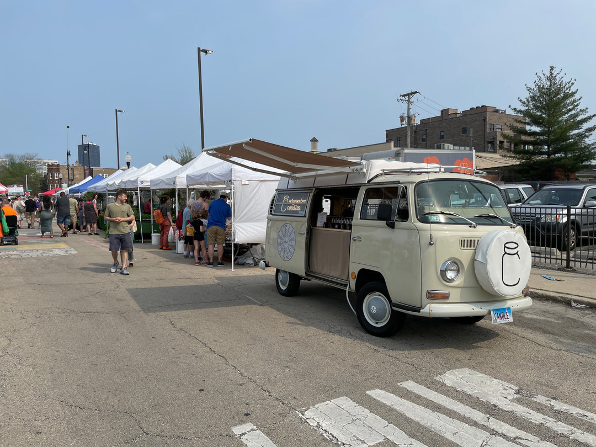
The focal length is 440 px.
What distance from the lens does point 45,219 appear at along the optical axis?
19.2m

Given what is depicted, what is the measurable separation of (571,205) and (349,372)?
1061 centimetres

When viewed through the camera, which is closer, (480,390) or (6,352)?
(480,390)

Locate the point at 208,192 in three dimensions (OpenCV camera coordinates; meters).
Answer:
(-2.61, -0.91, 12.67)

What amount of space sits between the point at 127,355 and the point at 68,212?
58.0 ft

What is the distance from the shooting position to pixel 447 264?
4887 mm

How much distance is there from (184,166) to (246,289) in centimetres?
840

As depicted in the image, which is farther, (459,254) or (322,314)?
(322,314)

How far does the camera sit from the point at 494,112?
54.4 metres

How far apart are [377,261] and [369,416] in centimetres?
230

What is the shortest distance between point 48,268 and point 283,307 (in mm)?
7133

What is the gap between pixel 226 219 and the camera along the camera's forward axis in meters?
11.4

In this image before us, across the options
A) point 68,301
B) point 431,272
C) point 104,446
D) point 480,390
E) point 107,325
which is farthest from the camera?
point 68,301

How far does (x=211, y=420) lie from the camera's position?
11.5 ft

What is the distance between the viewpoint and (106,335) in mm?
5707

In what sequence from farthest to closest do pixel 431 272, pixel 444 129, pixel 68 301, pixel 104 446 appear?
pixel 444 129
pixel 68 301
pixel 431 272
pixel 104 446

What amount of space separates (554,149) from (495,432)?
35249mm

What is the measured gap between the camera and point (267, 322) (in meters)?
6.38

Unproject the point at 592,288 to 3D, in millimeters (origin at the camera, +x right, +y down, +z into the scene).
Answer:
(5337, 1185, 7887)

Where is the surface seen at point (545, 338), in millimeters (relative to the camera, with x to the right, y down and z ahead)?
(3262, 1509, 5734)

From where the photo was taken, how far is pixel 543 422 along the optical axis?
11.4 ft

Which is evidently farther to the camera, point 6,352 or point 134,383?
point 6,352

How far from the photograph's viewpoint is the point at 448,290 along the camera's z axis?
16.0 feet
